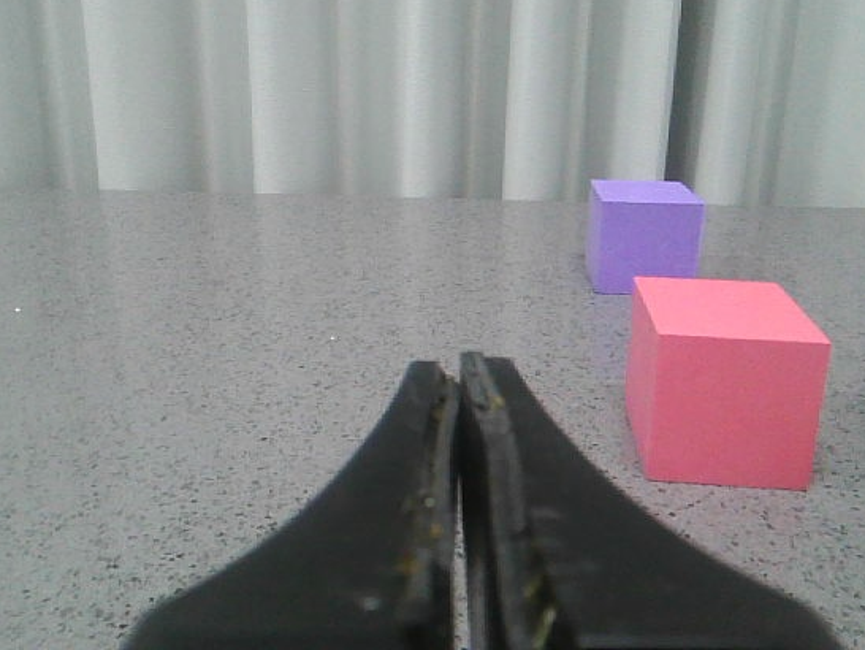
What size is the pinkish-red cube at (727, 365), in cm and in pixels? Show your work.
Physical size: about 8.1 cm
Edges: (719, 484), (734, 282)
Apparent size = sqrt((734 - 719)^2 + (484 - 282)^2) = 203 px
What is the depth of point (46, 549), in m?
0.254
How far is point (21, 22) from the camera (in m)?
0.715
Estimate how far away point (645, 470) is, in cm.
29.9
